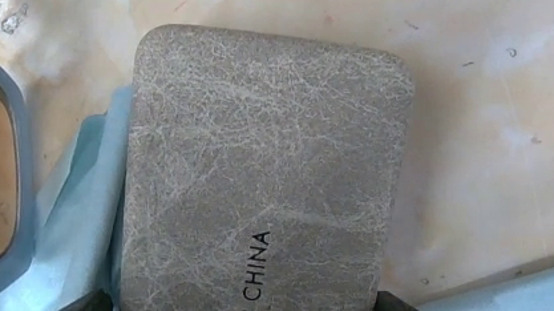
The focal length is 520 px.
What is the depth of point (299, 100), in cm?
11.8
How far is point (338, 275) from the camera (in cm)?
12.9
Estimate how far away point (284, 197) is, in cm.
12.4
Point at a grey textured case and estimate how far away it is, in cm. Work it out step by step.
Position in the image: (265, 146)
Opposite edges: (123, 282), (372, 301)
Size in pixels = √((372 − 123)² + (301 − 282)²) = 250 px
Real size ≈ 6.3 cm
Depth = focal length × real size ÷ size in pixels = 520 × 6.3 ÷ 250 = 13.1 cm
